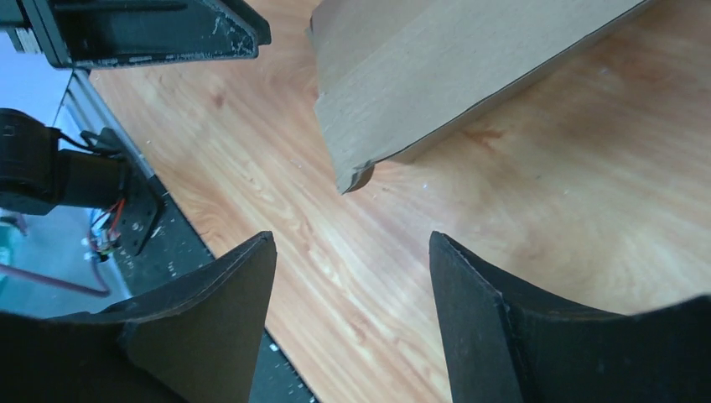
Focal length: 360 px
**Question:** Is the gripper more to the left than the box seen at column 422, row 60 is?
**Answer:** yes

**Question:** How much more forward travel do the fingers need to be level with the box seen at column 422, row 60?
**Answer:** roughly 47mm

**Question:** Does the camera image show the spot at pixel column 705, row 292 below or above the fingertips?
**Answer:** below

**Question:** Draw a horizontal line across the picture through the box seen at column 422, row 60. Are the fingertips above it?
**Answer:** no

